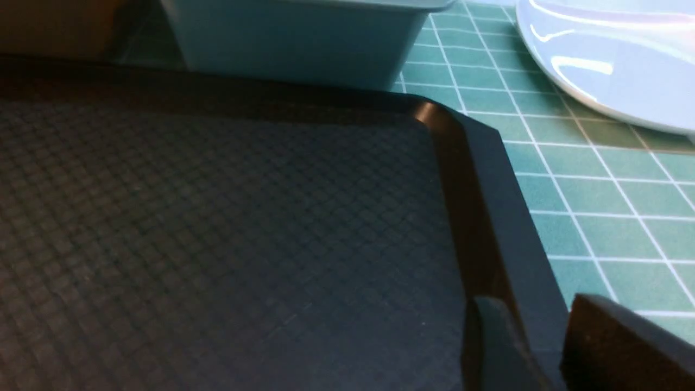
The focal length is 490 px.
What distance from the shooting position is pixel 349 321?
25.1 cm

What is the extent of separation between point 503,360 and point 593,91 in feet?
1.424

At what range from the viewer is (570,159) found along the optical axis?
38.4cm

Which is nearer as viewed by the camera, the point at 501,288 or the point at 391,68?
the point at 501,288

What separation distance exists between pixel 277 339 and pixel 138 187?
136 millimetres

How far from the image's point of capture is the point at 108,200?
0.951ft

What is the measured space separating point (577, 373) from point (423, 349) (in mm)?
151

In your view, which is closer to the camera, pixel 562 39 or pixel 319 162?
pixel 319 162

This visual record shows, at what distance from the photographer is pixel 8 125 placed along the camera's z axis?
32.8 cm

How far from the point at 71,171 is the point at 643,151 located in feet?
1.380

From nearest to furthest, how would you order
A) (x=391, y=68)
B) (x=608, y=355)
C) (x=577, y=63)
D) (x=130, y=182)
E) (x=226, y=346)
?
1. (x=608, y=355)
2. (x=226, y=346)
3. (x=130, y=182)
4. (x=391, y=68)
5. (x=577, y=63)

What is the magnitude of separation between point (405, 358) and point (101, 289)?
0.505 feet

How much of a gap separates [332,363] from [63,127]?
0.805 ft

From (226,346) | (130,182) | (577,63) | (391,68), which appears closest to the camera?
(226,346)

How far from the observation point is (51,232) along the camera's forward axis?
26.8 centimetres

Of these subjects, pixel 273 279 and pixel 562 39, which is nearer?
pixel 273 279

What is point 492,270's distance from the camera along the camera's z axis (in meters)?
0.262

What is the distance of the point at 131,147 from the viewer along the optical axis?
32.6 centimetres

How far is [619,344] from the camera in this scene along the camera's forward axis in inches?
3.46

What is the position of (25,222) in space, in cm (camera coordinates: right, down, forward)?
(-18.2, 1.0, 27.1)

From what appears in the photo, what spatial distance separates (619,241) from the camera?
12.76 inches

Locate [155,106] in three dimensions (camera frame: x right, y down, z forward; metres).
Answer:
(-0.148, -0.072, 0.362)

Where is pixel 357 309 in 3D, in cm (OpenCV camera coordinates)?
(0.0, 5.5, 25.6)
